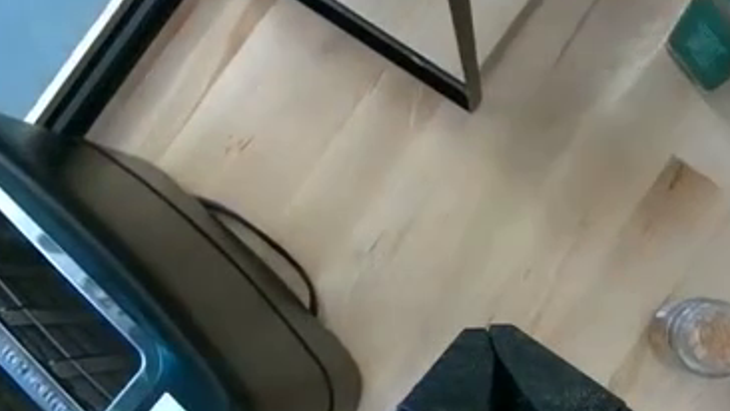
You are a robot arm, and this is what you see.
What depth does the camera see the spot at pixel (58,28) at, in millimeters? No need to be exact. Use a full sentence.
From where the picture was taken, the spot at pixel (58,28) is about 1375 mm away.
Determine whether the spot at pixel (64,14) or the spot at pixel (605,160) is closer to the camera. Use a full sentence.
In the depth comparison of the spot at pixel (64,14) and the spot at pixel (605,160), the closer one is the spot at pixel (605,160).
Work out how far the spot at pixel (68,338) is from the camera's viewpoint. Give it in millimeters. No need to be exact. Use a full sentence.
Seen from the camera, the spot at pixel (68,338) lies at a depth of 287 mm.
